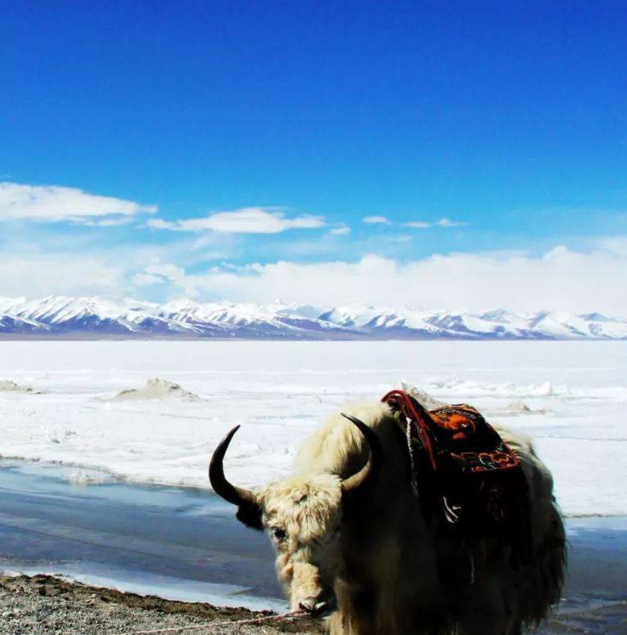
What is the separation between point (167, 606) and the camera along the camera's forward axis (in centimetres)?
646

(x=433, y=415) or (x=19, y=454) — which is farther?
(x=19, y=454)

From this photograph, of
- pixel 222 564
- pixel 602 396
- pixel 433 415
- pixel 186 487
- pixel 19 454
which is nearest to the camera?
pixel 433 415

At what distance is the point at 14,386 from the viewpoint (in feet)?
109

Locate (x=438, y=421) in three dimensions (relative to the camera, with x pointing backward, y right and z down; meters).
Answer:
(-5.23, 0.77, 0.65)

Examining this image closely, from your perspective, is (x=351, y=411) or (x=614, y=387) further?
(x=614, y=387)

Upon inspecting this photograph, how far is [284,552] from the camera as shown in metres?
4.12

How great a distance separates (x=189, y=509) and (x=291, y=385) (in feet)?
81.1

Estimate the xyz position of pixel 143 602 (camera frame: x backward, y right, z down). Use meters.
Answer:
(-6.54, -1.29, 2.16)

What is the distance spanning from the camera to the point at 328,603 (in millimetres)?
3957

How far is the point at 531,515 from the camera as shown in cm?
524

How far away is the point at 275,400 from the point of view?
27.7 m

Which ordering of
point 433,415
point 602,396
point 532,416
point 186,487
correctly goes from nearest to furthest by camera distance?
point 433,415
point 186,487
point 532,416
point 602,396

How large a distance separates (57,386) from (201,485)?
2568 centimetres

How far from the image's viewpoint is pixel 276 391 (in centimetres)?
3211

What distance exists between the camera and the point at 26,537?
9441 millimetres

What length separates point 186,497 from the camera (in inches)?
462

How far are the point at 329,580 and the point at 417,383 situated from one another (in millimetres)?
36174

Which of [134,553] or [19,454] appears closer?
[134,553]

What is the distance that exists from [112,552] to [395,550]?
4977mm

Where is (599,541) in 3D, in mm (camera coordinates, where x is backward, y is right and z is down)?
(-8746, 2963, 2333)

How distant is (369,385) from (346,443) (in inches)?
1243

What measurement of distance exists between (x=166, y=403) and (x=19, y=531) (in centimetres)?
1693
